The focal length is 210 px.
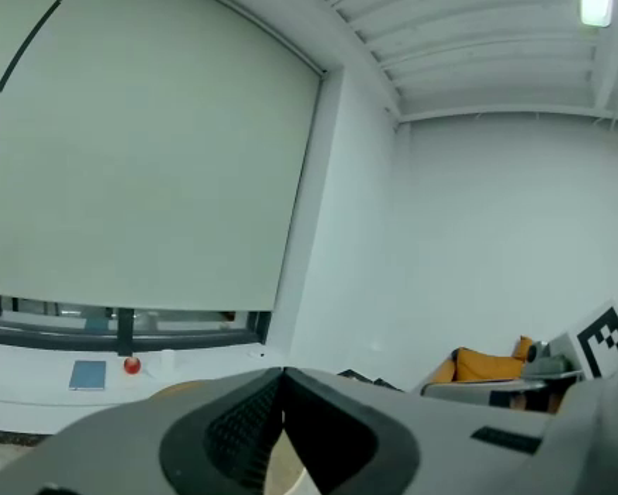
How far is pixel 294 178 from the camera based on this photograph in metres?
1.402

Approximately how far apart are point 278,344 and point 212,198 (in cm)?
101.1

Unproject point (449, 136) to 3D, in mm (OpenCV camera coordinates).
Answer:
(1378, -1097, 1821)

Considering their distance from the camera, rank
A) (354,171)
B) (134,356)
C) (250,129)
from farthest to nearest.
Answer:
(354,171)
(250,129)
(134,356)

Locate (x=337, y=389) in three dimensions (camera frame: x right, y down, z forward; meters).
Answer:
(0.013, 0.059, 0.078)

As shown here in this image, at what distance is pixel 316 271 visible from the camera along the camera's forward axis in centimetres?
135.1

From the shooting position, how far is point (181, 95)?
819mm

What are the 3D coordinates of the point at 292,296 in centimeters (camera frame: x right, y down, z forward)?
(-10.1, 31.4, 132.4)

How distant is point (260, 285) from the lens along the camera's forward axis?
4.220ft

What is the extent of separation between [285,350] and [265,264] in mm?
581

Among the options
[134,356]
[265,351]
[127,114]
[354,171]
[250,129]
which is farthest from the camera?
[354,171]

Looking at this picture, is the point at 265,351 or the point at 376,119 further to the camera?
the point at 376,119

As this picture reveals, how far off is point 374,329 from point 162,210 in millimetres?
1967

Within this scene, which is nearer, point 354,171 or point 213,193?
point 213,193

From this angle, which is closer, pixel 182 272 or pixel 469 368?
pixel 182 272

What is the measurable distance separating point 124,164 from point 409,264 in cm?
213.4

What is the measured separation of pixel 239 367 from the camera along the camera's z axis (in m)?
1.048

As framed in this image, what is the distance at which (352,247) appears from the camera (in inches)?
63.91

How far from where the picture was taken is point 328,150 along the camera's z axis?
1.365 meters

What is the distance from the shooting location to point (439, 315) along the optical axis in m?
1.645

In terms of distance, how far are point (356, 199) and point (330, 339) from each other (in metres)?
1.092

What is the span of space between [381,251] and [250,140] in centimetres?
150.6

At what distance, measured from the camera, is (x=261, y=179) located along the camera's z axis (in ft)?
3.989
